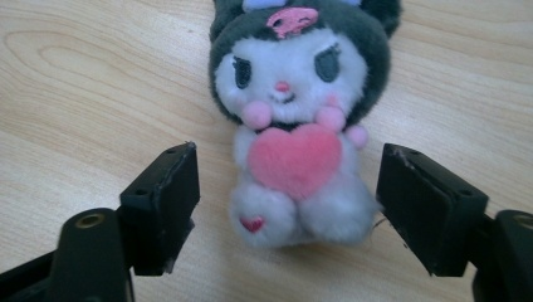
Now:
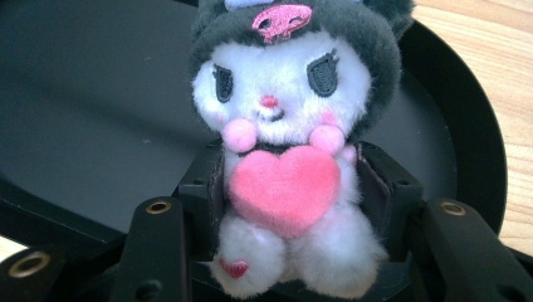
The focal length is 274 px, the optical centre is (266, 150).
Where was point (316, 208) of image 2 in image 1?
moved
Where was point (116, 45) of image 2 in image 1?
out of view
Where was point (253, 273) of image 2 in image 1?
moved
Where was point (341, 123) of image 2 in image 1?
moved
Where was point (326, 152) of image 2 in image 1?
moved
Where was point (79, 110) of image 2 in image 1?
out of view
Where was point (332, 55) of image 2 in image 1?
moved
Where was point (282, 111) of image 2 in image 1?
moved
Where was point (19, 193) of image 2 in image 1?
out of view
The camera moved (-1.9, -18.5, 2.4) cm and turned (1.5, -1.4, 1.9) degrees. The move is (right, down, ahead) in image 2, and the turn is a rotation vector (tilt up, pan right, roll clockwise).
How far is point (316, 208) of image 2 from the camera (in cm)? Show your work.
Same point in image 1: it moved, so can't triangulate
Depth by eye ≈ 6.9 cm
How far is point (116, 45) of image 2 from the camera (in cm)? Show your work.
Same point in image 1: out of view, so can't triangulate
Depth by eye ≈ 15.7 cm
